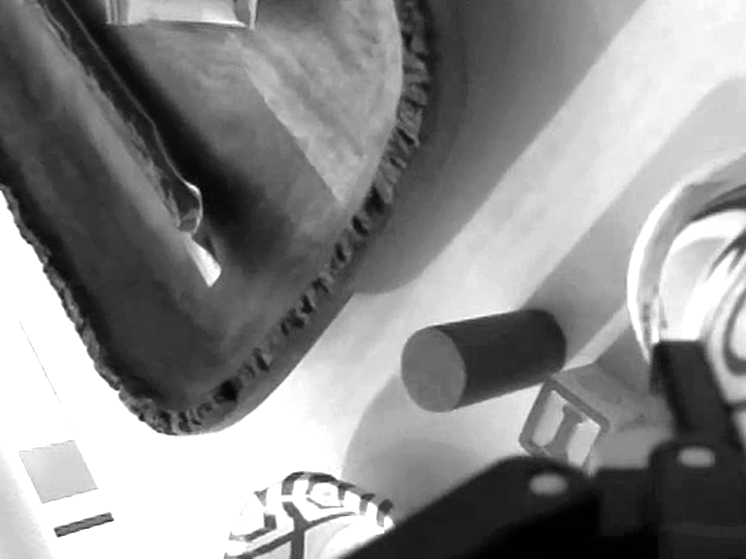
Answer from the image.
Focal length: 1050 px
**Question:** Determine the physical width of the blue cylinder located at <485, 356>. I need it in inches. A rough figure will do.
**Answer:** approximately 1 inch

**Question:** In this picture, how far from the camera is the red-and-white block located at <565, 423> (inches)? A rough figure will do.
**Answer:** approximately 14 inches

